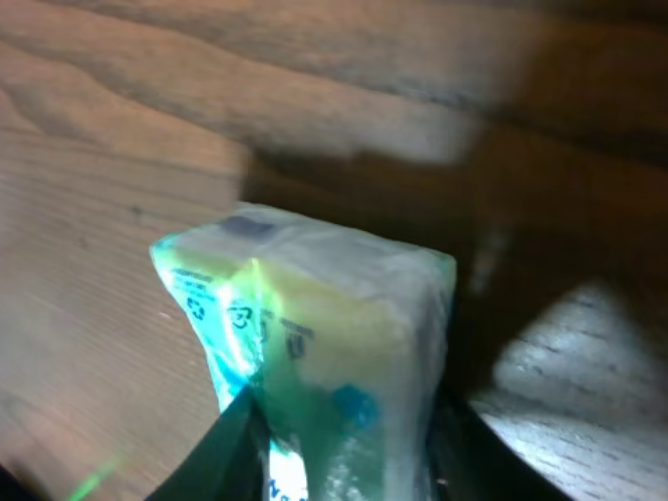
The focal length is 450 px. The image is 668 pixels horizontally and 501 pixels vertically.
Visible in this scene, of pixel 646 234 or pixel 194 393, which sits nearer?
pixel 646 234

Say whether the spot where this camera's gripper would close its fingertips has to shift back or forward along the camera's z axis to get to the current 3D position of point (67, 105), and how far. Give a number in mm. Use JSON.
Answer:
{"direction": "forward", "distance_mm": 24}

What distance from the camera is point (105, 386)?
0.199 m

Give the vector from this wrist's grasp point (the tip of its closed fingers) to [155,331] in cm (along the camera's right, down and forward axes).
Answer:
(-5.9, -0.7, 5.6)

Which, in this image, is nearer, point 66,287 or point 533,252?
point 533,252

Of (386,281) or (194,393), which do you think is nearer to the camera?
(386,281)

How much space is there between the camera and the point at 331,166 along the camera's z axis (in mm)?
84

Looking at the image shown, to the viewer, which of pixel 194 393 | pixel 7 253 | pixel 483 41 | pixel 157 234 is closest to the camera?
pixel 483 41

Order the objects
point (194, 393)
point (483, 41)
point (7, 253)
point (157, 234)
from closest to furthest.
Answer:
point (483, 41)
point (157, 234)
point (194, 393)
point (7, 253)

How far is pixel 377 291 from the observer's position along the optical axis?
2.54 inches

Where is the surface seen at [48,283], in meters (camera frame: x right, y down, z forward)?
(-0.115, 0.013, 0.180)

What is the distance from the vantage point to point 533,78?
0.198 feet

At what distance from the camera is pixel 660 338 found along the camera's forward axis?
0.067 meters

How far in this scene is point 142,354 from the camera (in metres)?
0.163

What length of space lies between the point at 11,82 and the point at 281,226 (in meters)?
0.103

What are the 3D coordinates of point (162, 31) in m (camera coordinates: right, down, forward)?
(-0.035, -0.044, 0.090)

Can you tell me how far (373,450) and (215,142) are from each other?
0.223 feet

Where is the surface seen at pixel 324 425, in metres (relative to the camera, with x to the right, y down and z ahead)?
(-0.001, 0.027, 0.071)

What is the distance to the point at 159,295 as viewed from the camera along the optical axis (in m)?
0.138

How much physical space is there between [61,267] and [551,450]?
6.58 inches

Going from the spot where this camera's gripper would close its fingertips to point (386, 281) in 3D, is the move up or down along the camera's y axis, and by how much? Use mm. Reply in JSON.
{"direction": "up", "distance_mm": 30}

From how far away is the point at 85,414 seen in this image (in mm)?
233

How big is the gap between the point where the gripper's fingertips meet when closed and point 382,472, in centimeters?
2.6

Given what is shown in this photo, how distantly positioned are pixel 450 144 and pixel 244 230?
0.039m

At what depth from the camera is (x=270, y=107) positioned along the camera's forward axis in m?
0.085

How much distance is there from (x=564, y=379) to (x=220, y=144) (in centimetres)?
8.0
